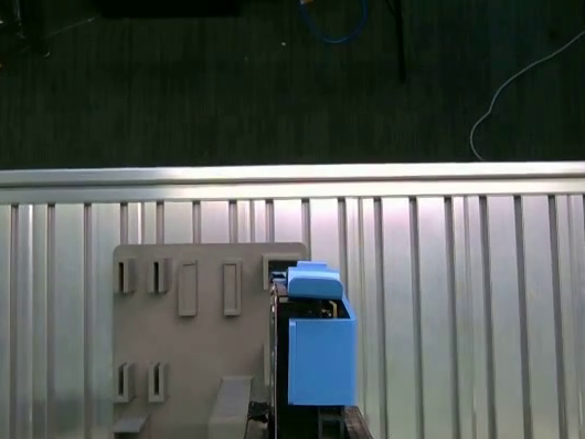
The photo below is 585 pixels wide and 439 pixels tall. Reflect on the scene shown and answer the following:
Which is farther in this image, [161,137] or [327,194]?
[161,137]

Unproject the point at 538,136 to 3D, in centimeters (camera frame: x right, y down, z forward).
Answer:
(75.2, -25.3, 135.9)

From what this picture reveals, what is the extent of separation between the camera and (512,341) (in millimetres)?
483

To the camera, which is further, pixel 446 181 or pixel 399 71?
pixel 399 71

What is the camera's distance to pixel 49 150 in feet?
4.150

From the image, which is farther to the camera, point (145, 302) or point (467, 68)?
point (467, 68)

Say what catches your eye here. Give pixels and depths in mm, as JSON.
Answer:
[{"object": "disk", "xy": [320, 351], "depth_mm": 121}, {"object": "grey fixture plate", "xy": [192, 341], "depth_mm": 455}]

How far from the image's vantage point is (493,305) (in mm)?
485

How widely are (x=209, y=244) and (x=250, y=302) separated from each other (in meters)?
0.075

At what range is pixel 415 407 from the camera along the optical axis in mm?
472

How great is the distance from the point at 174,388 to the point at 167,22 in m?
1.175

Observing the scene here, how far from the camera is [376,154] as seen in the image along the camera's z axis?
4.327 ft

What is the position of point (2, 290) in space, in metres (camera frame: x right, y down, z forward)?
(-0.312, 0.076, 0.454)

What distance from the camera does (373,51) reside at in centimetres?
134.1

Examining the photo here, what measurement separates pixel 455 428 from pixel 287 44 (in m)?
1.151

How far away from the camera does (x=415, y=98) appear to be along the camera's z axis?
134.0 centimetres

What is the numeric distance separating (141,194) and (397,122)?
102.0 cm

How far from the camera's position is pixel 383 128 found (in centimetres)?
132.6
